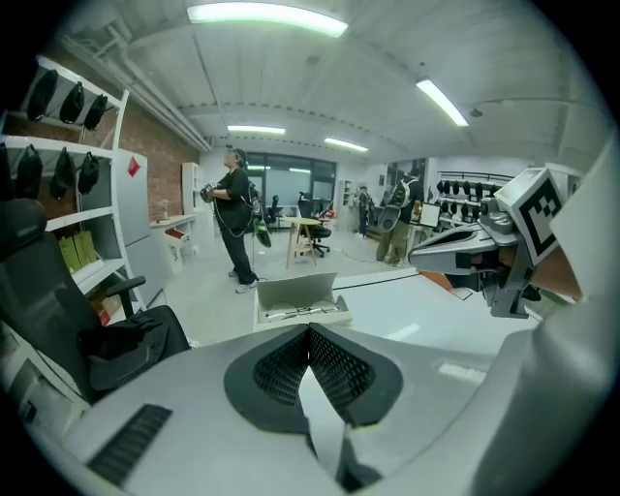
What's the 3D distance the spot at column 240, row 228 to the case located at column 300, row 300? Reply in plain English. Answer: Straight-line distance, the spot at column 240, row 228 to the case located at column 300, row 300: 4.6ft.
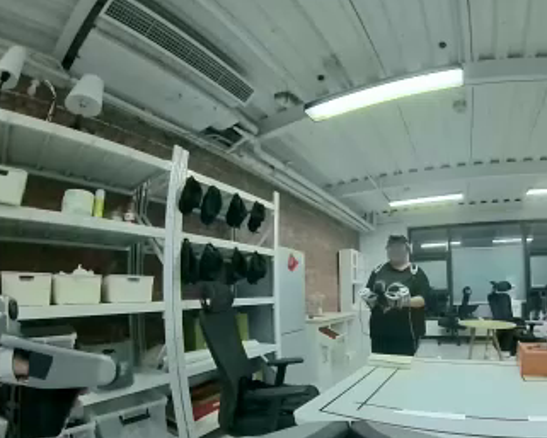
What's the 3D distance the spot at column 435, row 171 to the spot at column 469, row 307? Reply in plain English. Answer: Straight-line distance, the spot at column 435, row 171 to the spot at column 469, row 307: 9.3ft.
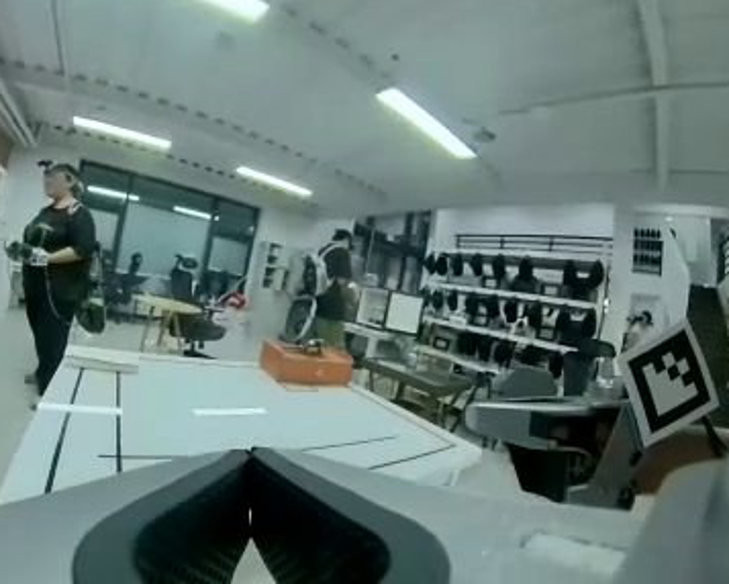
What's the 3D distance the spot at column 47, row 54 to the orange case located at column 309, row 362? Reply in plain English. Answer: Straight-line distance, the spot at column 47, row 54 to the orange case located at column 309, row 362: 12.5ft.
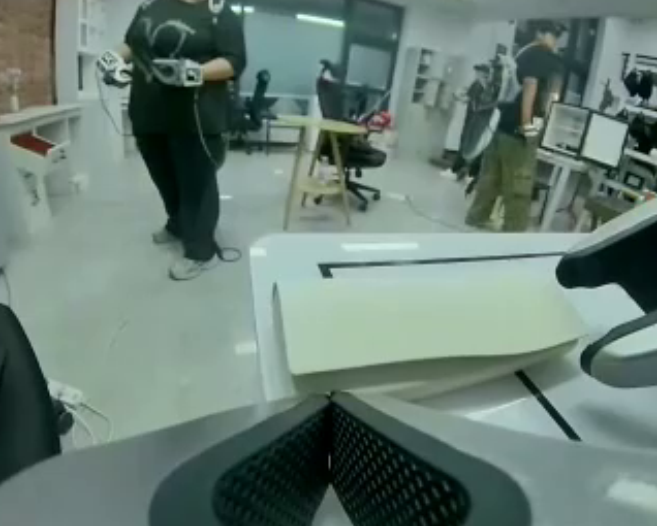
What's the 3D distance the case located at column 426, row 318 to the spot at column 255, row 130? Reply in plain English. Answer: Straight-line distance, the case located at column 426, row 318 to the spot at column 255, row 130: 15.2ft.
